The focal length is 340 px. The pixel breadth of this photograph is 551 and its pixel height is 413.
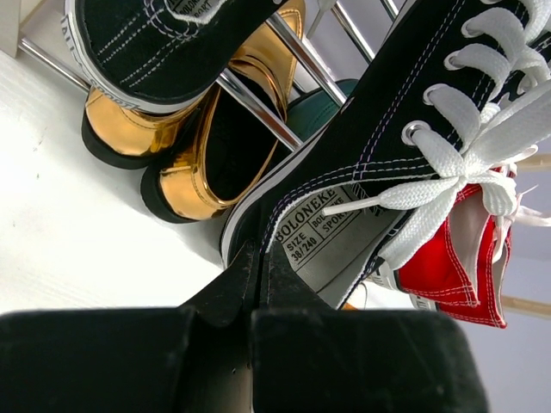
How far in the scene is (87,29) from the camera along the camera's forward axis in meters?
0.115

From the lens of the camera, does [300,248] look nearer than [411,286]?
Yes

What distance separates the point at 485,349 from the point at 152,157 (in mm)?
721

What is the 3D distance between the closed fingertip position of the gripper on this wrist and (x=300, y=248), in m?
0.021

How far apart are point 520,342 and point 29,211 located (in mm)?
802

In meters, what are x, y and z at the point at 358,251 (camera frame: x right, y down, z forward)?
(0.038, 0.019, 0.158)

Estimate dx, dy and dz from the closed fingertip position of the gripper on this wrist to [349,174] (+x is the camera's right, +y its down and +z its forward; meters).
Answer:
(0.035, -0.031, -0.014)

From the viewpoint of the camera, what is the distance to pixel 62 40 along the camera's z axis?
297mm

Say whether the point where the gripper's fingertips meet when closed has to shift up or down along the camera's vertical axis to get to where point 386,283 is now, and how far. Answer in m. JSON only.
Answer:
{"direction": "down", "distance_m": 0.041}

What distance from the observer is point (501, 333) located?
0.663 m

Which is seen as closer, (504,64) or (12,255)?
(504,64)

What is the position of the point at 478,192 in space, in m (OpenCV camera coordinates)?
(0.162, -0.015, 0.271)

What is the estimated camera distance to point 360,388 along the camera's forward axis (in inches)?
1.17

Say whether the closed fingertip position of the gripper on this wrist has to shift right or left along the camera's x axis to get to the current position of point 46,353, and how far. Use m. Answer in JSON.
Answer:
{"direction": "left", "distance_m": 0.016}

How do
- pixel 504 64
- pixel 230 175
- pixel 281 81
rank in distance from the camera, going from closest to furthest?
1. pixel 504 64
2. pixel 230 175
3. pixel 281 81

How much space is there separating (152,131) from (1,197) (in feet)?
0.492

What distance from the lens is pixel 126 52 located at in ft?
0.401

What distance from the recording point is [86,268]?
0.315 metres

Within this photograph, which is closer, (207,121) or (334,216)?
(334,216)

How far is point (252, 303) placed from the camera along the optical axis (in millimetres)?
83

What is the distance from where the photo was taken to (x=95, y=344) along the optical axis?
32 mm

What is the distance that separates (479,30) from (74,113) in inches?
12.50

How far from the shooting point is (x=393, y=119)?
13.7 centimetres

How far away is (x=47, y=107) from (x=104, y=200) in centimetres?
9.2

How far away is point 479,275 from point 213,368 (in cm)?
28.7

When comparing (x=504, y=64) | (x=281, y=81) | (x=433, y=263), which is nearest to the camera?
(x=504, y=64)

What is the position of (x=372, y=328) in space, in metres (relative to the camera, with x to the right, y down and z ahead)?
(0.009, 0.011, 0.033)
